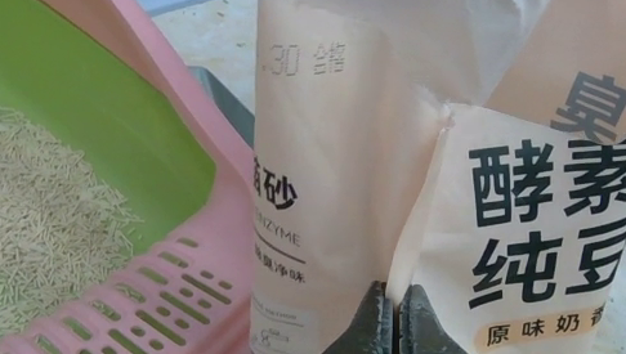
3D dist the spot at pixel (x=303, y=142) to the spot at pixel (x=226, y=63) (millimetres) ... 431
the spot at pixel (x=226, y=63) vs the spot at pixel (x=407, y=260) closest ... spot at pixel (x=407, y=260)
the spot at pixel (x=102, y=52) → the spot at pixel (x=613, y=171) length (millimetres) ... 318
the spot at pixel (x=613, y=323) vs the spot at pixel (x=613, y=171) nearer ... spot at pixel (x=613, y=171)
